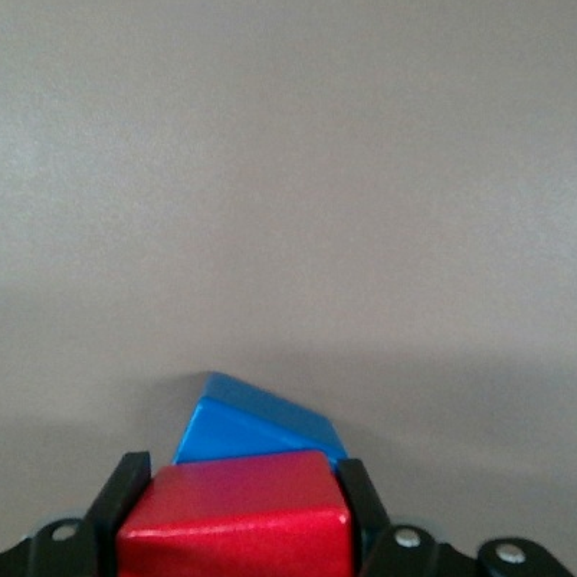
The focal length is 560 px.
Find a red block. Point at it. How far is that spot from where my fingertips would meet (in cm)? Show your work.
Where the fingertips would meet: at (249, 487), depth ≈ 16.4 cm
Red block: at (229, 541), depth ≈ 12.1 cm
Forward = object depth - fingertip depth = 12.1 - 16.4 = -4.3 cm
Right of the fingertips ≈ -0.2 cm
Down from the fingertips ≈ -0.3 cm
Straight-line distance = √(forward² + right² + down²) = √((-4.3)² + (-0.2)² + (-0.3)²) = 4.3 cm
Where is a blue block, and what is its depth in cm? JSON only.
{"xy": [239, 419], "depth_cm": 17.0}
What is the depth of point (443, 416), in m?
0.21
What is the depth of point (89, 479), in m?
0.21
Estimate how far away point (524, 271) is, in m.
0.22
